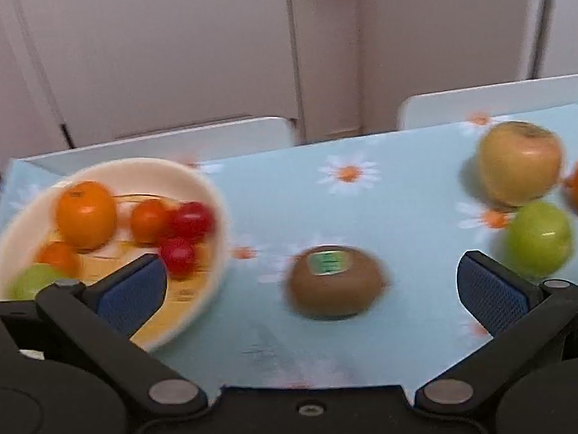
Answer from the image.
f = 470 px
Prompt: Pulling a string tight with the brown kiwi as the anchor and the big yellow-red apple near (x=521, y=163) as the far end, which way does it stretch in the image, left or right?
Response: Right

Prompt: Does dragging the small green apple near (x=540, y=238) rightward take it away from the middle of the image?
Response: Yes

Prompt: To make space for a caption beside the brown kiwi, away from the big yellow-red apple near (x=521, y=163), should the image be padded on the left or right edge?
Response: Left

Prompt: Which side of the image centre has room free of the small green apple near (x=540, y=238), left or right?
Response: Left

